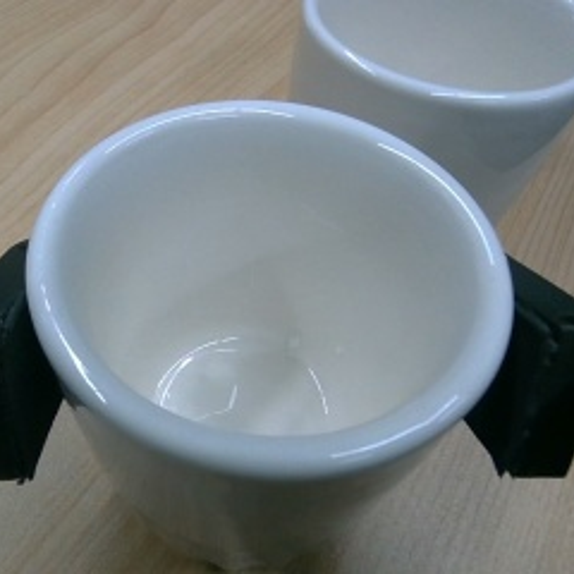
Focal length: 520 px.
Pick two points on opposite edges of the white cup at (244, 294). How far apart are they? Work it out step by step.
Actual span ≈ 6.8 cm
Opposite edges: (95, 145), (413, 463)
Span in the image = √((413 − 95)² + (463 − 145)²) = 450 px
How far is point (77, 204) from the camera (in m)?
0.085
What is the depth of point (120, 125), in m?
0.196
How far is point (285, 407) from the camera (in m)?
0.117
